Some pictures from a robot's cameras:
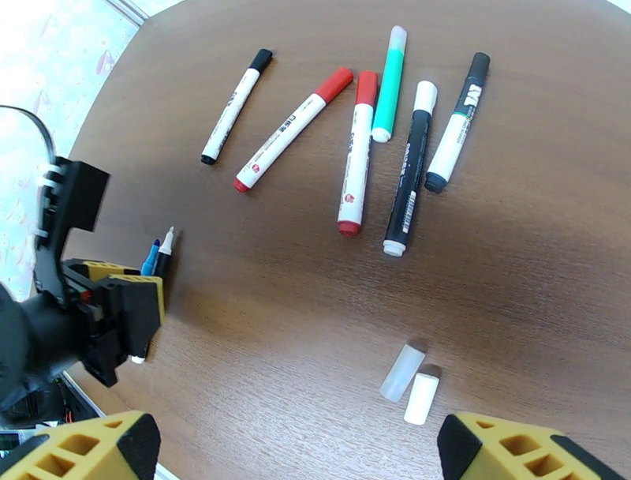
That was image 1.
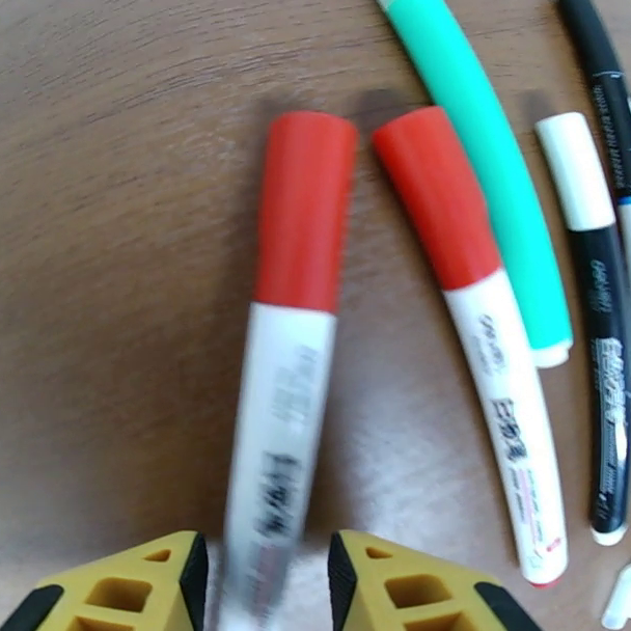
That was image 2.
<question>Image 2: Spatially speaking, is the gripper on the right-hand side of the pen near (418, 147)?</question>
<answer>nope</answer>
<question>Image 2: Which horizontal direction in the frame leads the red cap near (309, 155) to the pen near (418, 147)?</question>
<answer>right</answer>
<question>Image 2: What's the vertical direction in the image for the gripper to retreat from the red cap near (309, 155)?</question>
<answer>down</answer>
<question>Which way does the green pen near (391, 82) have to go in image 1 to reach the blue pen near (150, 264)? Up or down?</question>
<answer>down</answer>
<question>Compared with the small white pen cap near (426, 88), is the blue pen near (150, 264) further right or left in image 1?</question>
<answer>left</answer>
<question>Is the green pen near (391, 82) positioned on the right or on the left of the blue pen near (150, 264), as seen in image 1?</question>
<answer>right</answer>
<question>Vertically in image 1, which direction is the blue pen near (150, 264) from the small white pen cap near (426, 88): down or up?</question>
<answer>down</answer>
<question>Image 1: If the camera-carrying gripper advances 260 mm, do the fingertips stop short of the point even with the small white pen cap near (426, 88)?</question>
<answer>nope</answer>
